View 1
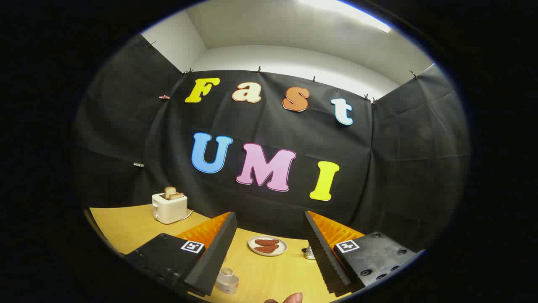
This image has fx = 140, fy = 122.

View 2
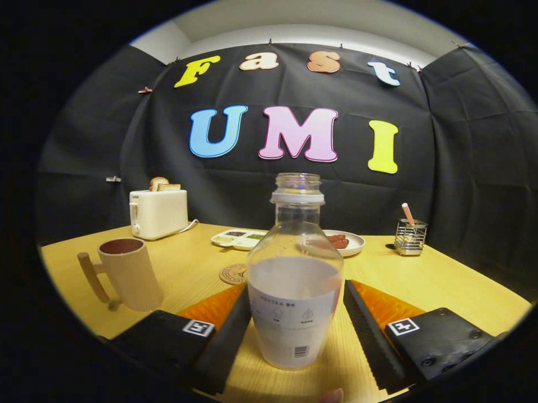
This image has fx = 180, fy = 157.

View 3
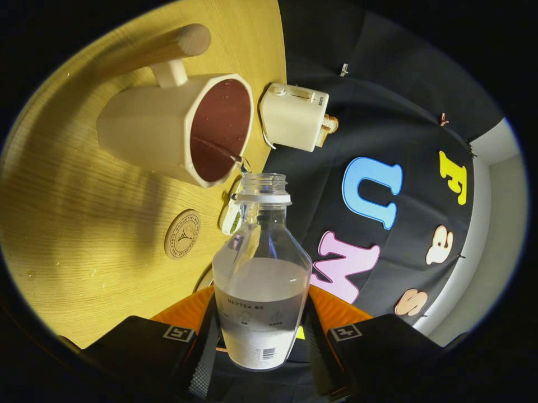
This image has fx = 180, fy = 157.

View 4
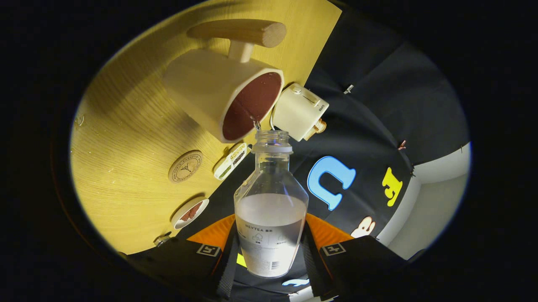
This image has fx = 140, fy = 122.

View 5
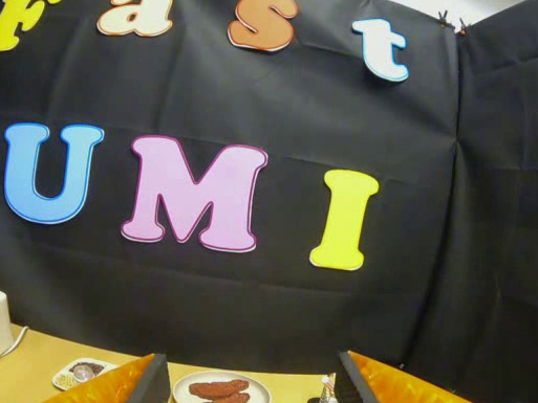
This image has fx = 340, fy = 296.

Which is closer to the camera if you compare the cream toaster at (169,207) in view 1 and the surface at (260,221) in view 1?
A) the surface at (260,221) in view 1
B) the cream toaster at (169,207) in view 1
B
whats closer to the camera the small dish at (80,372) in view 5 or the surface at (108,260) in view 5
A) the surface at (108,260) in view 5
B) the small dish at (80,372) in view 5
B
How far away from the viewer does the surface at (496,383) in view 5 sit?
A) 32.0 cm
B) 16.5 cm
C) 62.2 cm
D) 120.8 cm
C
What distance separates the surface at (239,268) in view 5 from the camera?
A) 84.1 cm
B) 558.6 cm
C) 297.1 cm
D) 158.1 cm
A
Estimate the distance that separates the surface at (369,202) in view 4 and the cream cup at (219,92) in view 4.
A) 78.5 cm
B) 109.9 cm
B
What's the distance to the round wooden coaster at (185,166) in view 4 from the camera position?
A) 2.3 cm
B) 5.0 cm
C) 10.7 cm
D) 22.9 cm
D
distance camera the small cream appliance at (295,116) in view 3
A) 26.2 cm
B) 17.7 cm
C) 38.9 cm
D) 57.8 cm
C
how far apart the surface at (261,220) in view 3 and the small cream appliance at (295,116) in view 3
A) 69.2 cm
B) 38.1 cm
B
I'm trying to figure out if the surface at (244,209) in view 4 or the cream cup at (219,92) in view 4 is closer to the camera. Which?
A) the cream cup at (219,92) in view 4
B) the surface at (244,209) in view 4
A
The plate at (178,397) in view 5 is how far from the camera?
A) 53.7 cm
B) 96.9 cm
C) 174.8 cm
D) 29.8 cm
A
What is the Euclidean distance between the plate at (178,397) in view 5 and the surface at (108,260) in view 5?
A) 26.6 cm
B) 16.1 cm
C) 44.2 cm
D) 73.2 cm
C
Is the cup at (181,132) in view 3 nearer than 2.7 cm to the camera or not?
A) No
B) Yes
A
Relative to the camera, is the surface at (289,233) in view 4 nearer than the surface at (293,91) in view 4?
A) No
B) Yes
B
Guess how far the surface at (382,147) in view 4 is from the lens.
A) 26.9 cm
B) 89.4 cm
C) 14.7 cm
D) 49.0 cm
B
